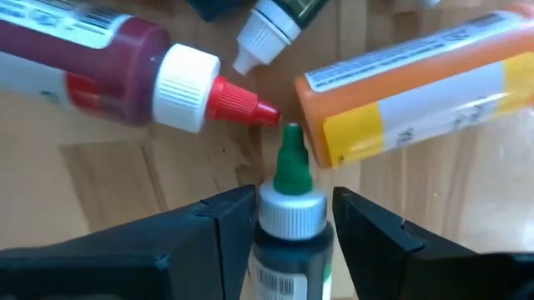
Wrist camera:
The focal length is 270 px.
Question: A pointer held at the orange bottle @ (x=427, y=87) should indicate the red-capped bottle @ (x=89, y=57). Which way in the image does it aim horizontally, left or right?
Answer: left

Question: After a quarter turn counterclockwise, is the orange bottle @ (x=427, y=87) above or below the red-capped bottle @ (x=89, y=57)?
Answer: above

